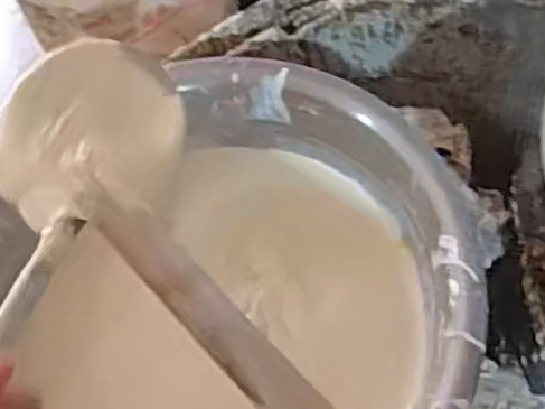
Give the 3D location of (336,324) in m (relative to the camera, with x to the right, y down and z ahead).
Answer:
(0.063, 0.114, 0.785)

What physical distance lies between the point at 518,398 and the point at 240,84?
1.367 feet

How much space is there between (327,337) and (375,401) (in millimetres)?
75

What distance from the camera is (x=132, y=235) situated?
1.393 feet

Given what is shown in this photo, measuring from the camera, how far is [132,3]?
1.17m

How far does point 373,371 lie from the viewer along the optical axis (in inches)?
29.89

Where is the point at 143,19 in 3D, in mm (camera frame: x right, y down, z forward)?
(-196, -283, 1221)

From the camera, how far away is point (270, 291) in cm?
82.2

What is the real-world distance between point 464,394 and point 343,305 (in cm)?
18.2

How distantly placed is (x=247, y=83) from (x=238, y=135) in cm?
8.6

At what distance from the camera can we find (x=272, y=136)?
0.88 meters

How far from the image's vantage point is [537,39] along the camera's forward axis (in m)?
1.03

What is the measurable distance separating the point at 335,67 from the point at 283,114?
0.945 feet

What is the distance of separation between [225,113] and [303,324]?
242mm

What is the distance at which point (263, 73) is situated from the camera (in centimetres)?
82.7

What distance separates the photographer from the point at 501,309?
1049 mm

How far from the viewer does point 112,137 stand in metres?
0.44

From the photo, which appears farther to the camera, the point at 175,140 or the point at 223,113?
the point at 223,113

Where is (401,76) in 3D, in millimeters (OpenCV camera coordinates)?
(187, -185, 1129)
